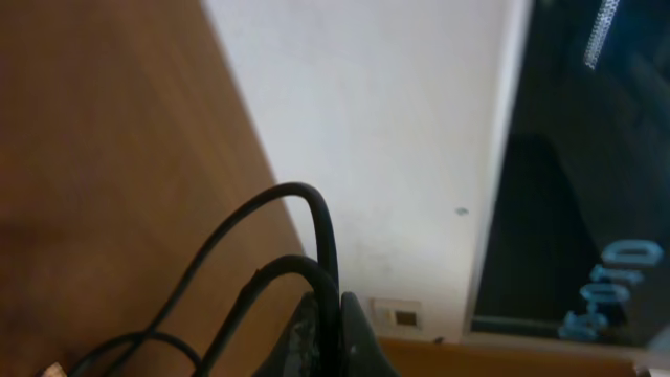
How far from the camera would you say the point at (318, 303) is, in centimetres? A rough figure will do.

8 centimetres

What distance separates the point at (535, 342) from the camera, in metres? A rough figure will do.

0.92 metres

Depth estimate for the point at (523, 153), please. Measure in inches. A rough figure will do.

21 inches

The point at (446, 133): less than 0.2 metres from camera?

Nope

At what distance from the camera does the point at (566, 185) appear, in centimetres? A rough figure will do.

57 centimetres

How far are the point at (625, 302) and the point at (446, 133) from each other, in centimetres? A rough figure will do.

64 centimetres

